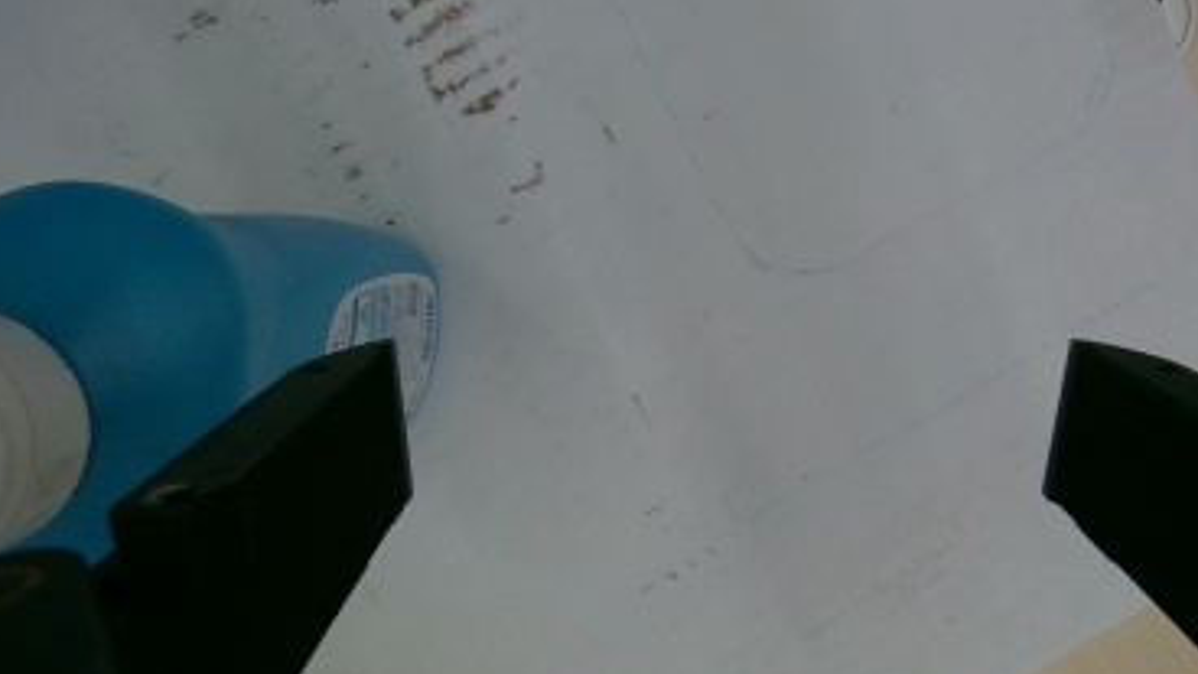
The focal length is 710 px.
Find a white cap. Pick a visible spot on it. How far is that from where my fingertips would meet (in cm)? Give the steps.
Where the fingertips would meet: at (719, 369), depth ≈ 11.2 cm
White cap: at (27, 395), depth ≈ 8.5 cm
Ahead = object depth - fingertip depth = 8.5 - 11.2 = -2.7 cm
Right of the fingertips ≈ -8.6 cm
Down from the fingertips ≈ 0.2 cm
Total distance = √(ahead² + right² + down²) = √((-2.7)² + (-8.6)² + 0.2²) = 9.0 cm
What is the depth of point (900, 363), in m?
0.285
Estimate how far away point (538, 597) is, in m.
0.277
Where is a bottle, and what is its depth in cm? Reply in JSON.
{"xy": [154, 304], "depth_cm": 10.4}
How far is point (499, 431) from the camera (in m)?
0.272
